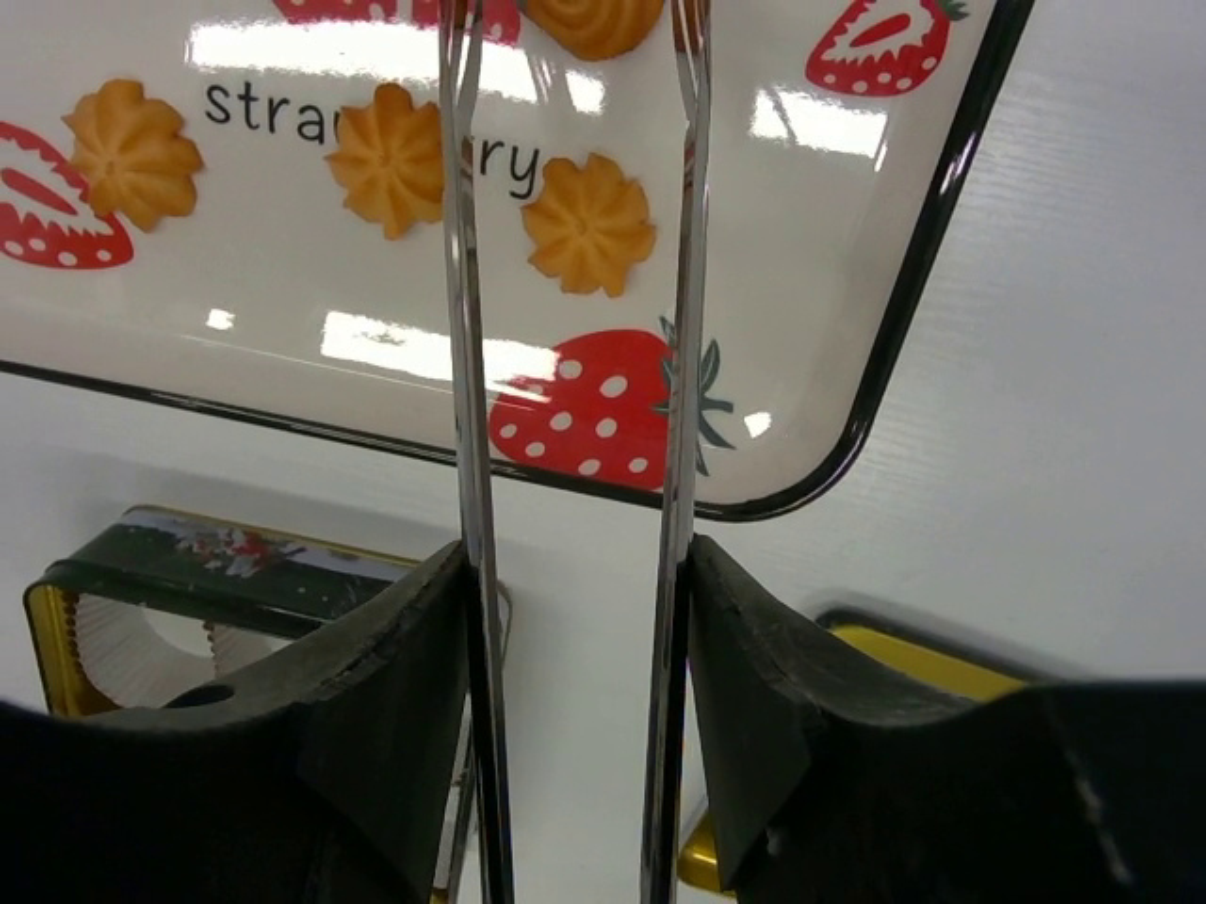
1. Does the cookie at (588,225) surpass 15 mm in width?
yes
2. How far is the strawberry tray at (215,277) from me, looking through this camera in millimeters? No need to be exact.
From the viewpoint of this photo, the strawberry tray at (215,277) is 258 mm away.
3. How far is the cookie at (588,225) from where the picture was taken in millimeters? No need to be exact.
The camera sees the cookie at (588,225) at a depth of 239 mm.
